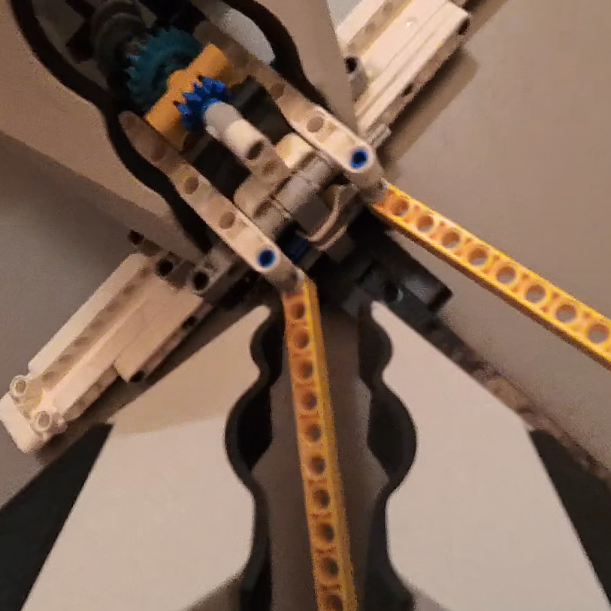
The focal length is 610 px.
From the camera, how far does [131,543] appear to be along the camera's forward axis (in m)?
0.073

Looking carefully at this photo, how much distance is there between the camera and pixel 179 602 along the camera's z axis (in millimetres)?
65

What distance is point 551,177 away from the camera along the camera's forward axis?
18.4cm

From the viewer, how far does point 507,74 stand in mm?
192

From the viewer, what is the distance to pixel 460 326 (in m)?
0.183

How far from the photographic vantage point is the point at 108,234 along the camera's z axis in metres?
0.214

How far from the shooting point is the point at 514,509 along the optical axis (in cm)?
7.7
